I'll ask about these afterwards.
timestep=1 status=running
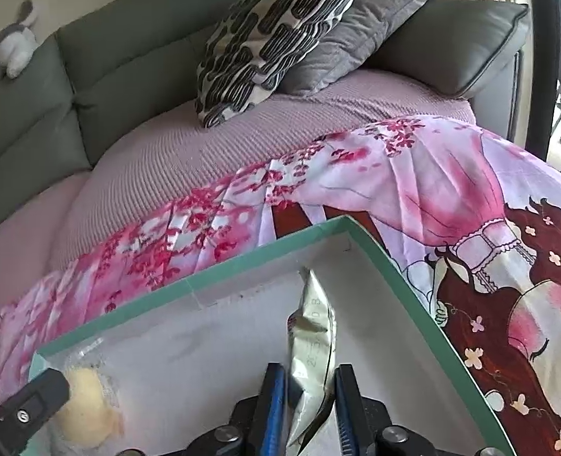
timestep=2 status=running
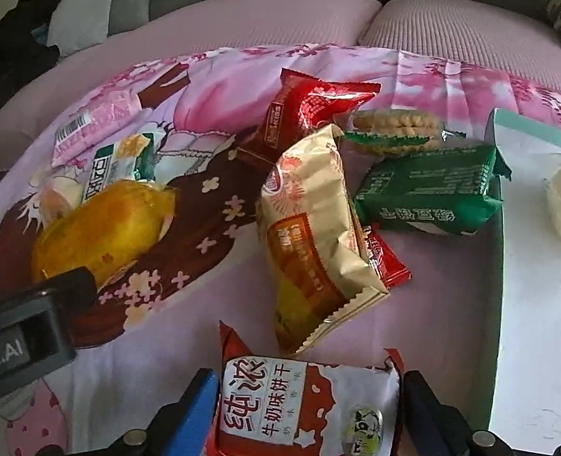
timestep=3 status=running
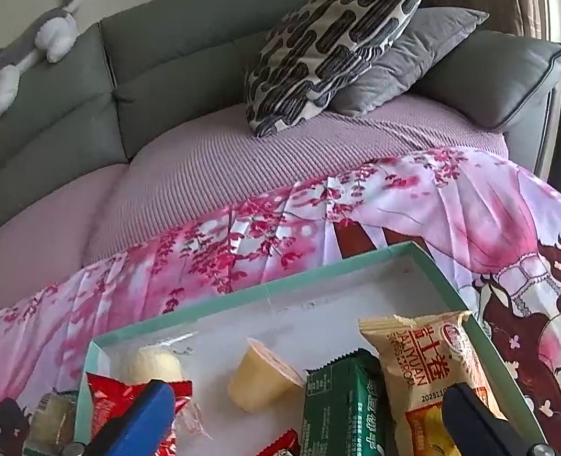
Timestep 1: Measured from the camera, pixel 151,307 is 22 cm away.
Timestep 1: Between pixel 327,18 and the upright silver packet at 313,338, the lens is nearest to the upright silver packet at 313,338.
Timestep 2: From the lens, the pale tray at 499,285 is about 11 cm away.
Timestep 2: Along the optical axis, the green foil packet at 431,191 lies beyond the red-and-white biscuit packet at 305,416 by 3 cm.
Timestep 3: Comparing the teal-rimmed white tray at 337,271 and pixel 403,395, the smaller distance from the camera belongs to pixel 403,395.
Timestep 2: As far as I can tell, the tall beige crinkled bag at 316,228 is 11 cm from the camera.
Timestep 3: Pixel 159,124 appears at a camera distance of 86 cm.
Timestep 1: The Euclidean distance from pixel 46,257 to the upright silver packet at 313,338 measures 59 cm.
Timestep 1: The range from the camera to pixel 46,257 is 49 cm.
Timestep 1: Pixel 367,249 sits 20 cm from the camera.
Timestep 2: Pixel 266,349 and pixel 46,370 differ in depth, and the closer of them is pixel 46,370.
